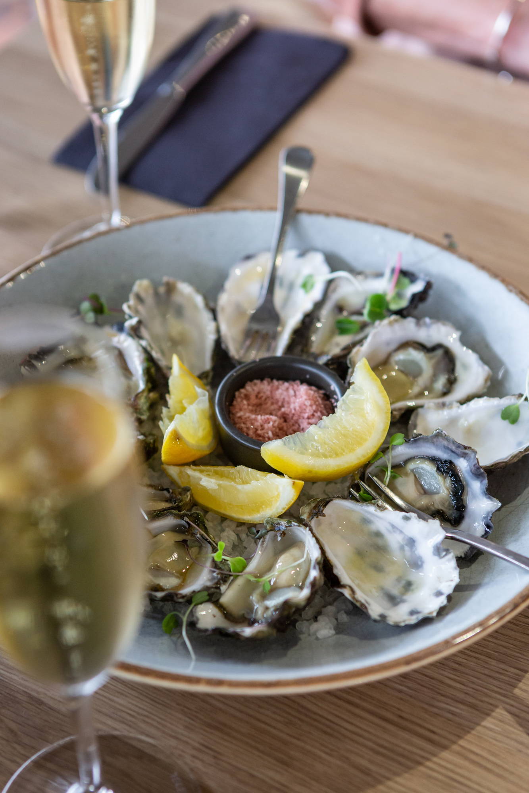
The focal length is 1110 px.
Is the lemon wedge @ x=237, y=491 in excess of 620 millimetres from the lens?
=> No.
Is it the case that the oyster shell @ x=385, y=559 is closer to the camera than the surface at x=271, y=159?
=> Yes.
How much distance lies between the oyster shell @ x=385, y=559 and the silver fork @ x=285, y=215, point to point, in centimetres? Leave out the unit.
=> 20
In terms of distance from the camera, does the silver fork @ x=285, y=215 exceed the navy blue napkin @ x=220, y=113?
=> No.
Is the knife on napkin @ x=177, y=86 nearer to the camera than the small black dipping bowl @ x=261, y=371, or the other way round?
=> small black dipping bowl
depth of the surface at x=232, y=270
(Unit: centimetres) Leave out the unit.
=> 57
